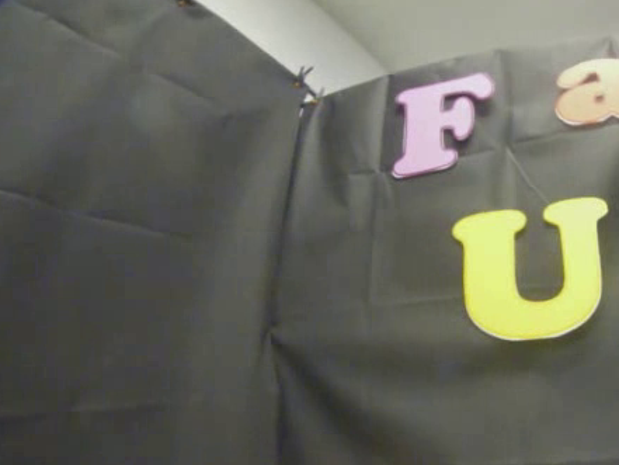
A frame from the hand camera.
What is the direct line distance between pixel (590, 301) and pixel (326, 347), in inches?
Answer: 25.4 in
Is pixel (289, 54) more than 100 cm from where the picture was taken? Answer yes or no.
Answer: yes
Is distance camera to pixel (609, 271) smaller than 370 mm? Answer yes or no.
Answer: no
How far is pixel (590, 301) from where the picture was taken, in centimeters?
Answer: 74.8 cm
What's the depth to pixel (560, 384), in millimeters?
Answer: 727 mm
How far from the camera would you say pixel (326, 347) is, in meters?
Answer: 1.096 m
